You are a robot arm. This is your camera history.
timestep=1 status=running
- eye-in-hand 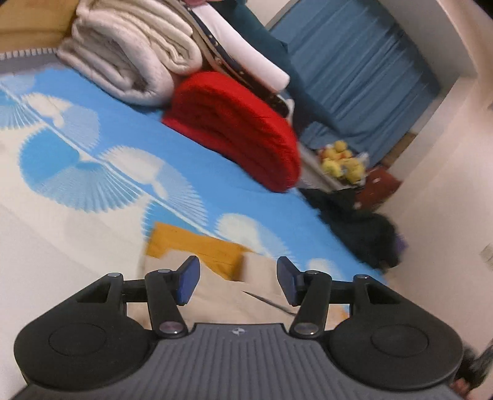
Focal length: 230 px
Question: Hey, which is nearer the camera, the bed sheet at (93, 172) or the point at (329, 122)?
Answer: bed sheet at (93, 172)

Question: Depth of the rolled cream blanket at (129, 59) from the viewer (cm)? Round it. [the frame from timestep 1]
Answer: 58

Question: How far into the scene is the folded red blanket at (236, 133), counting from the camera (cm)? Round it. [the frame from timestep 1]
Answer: 77

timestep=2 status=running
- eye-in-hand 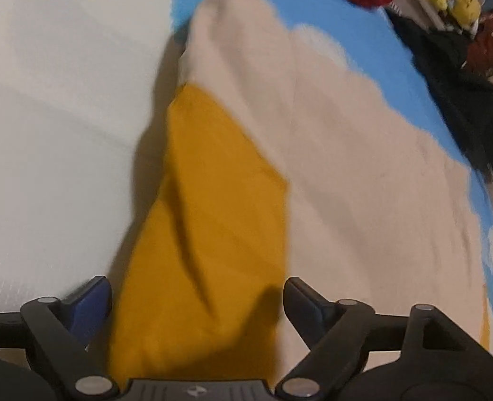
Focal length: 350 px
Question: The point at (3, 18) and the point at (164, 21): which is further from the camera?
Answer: point at (164, 21)

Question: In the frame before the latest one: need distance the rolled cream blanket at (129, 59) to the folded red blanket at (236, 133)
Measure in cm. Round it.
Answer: 47

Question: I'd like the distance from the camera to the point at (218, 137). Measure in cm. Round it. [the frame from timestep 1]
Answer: 80

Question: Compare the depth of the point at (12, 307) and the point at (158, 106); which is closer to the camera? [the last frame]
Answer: point at (12, 307)

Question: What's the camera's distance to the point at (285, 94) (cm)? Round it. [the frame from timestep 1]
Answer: 89

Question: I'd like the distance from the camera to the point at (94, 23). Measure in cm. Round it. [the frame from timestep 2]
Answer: 21

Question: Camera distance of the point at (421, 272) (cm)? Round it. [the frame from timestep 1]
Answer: 120

